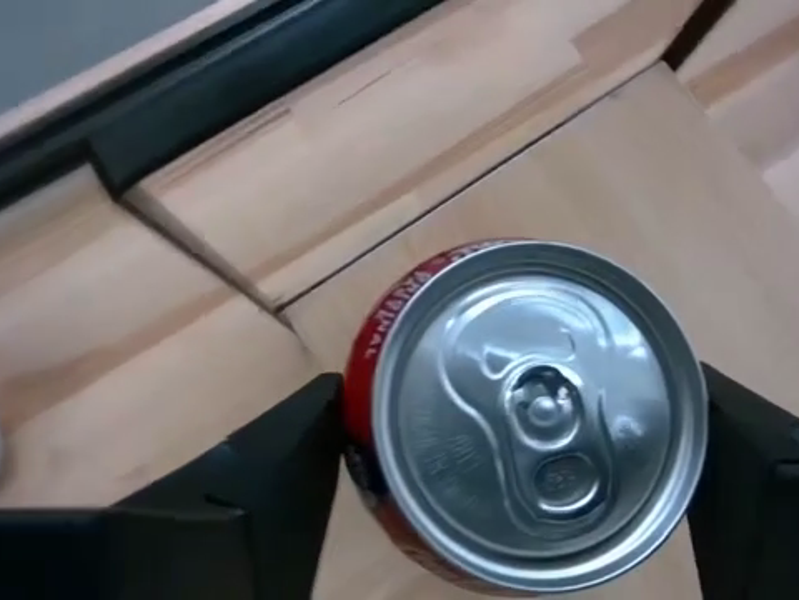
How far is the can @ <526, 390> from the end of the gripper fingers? around 1.2 in
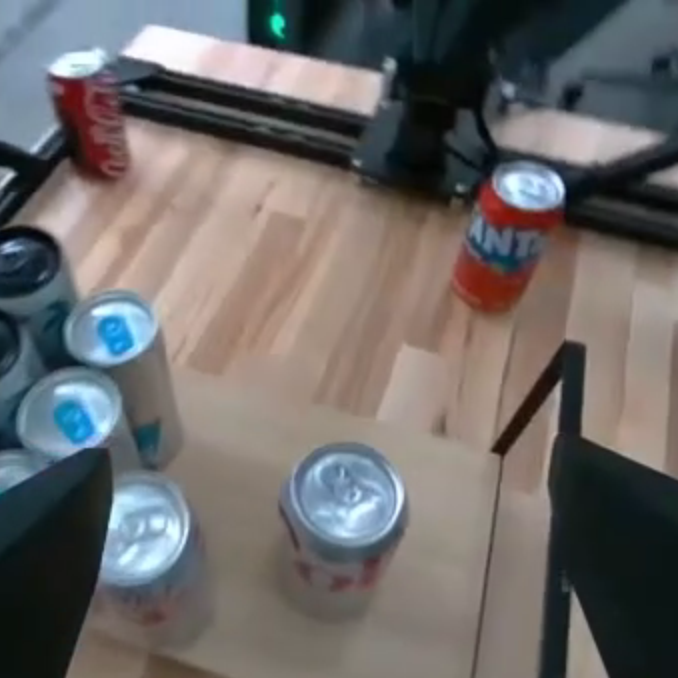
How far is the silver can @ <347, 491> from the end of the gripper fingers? around 8.5 in
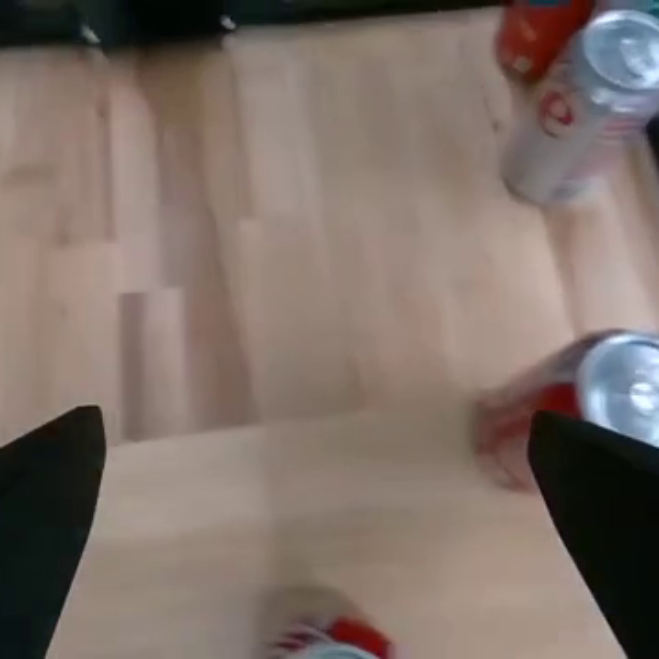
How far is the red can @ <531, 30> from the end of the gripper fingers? around 17.1 in
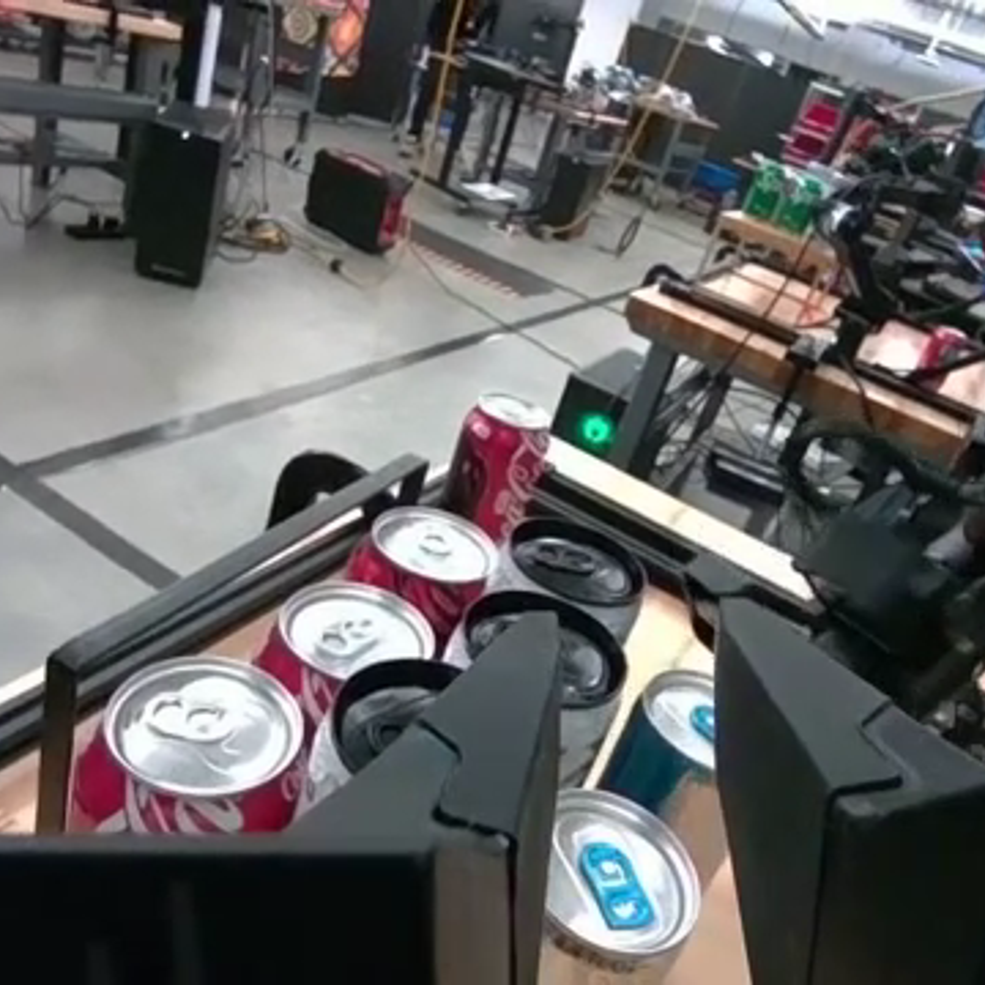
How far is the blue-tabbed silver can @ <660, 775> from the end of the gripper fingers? around 8.0 in
